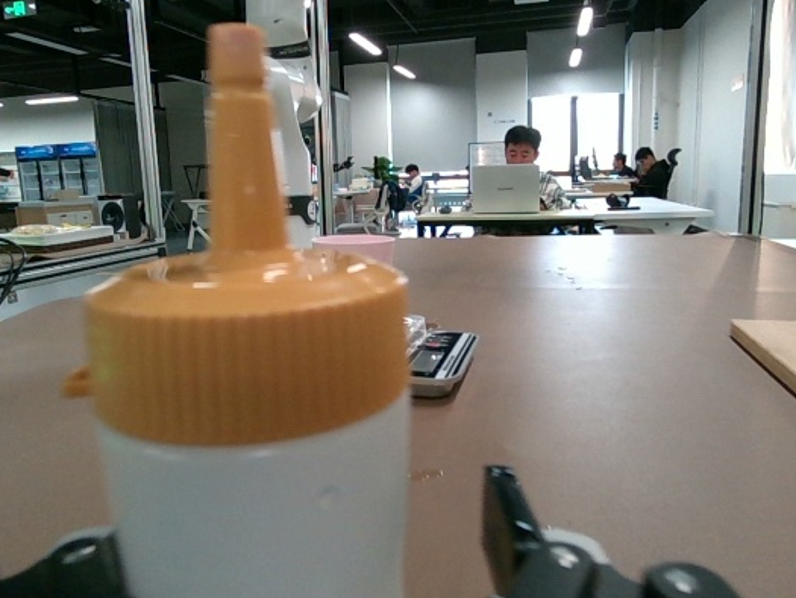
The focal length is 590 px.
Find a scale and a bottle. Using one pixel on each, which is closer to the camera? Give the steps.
Scale: pixel (438, 358), depth ≈ 50.5 cm
Bottle: pixel (247, 374), depth ≈ 7.3 cm
Comparison: 7.3 < 50.5
Closer: bottle
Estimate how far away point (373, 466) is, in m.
0.085
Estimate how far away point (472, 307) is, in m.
0.791
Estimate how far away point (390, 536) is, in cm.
9.4
